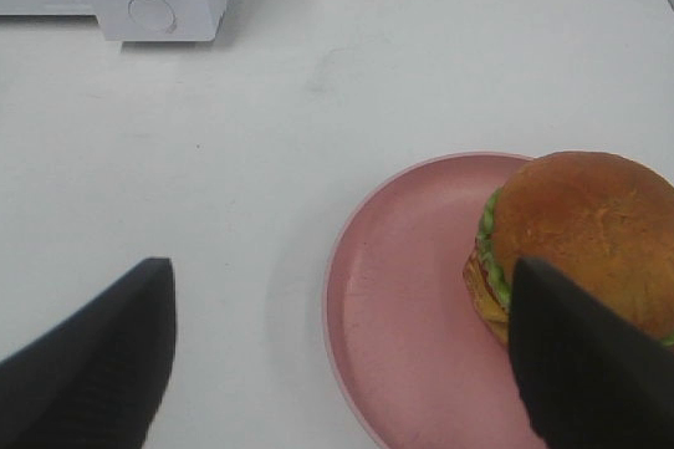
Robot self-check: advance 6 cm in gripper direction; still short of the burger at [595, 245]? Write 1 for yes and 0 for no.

1

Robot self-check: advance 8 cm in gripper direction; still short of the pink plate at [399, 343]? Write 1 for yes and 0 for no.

1

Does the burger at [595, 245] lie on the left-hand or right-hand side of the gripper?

right

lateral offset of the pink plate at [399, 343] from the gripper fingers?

4 cm right

